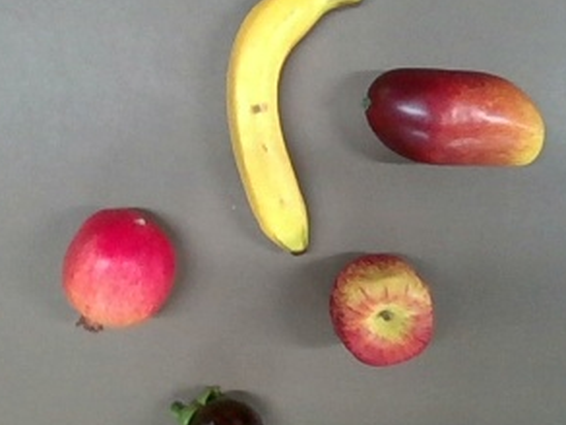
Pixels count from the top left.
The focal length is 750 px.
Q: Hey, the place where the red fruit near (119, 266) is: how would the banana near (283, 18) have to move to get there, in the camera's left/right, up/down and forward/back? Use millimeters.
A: left by 108, then down by 164, then back by 11
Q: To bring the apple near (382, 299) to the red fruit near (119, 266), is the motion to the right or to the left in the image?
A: left
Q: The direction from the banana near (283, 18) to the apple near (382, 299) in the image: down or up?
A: down
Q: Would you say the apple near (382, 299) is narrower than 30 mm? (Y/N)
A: N
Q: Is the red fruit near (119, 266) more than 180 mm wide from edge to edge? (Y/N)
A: N
